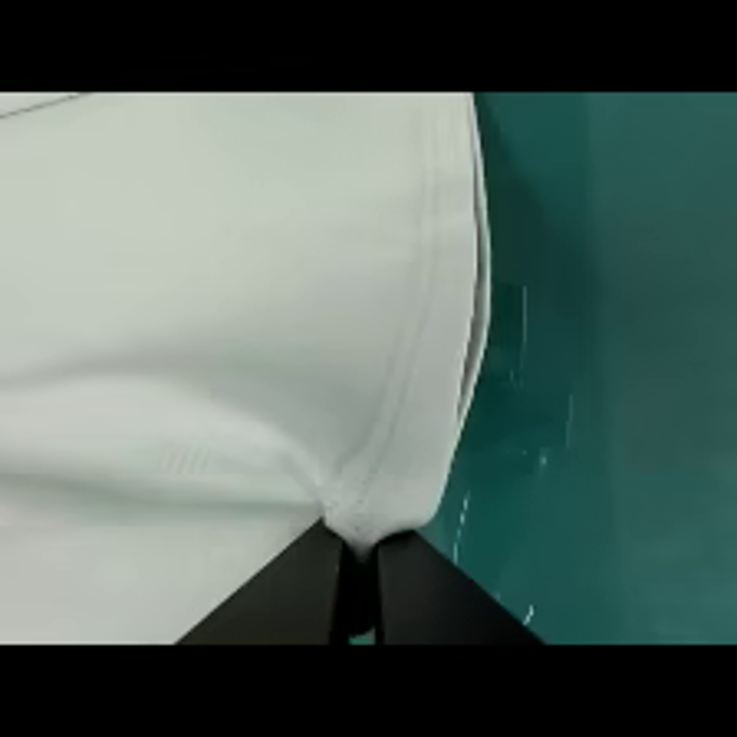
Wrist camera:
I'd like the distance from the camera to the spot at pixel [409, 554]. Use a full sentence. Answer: Relative to the camera, the spot at pixel [409, 554] sits at a depth of 13.9 centimeters.
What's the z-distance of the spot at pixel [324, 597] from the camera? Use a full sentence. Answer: The depth at the spot at pixel [324, 597] is 11.8 centimeters.
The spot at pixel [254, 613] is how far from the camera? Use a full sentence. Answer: The camera sees the spot at pixel [254, 613] at a depth of 11.2 centimeters.
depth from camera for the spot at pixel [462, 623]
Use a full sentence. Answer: In this image, the depth of the spot at pixel [462, 623] is roughly 11.1 centimeters.
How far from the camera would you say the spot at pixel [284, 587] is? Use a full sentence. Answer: The spot at pixel [284, 587] lies at roughly 12.2 centimeters from the camera.
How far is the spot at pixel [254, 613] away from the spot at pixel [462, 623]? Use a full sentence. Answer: The spot at pixel [254, 613] and the spot at pixel [462, 623] are 3.1 centimeters apart.
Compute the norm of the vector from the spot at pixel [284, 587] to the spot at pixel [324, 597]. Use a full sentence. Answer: As the crow flies, the spot at pixel [284, 587] to the spot at pixel [324, 597] is 0.7 centimeters.
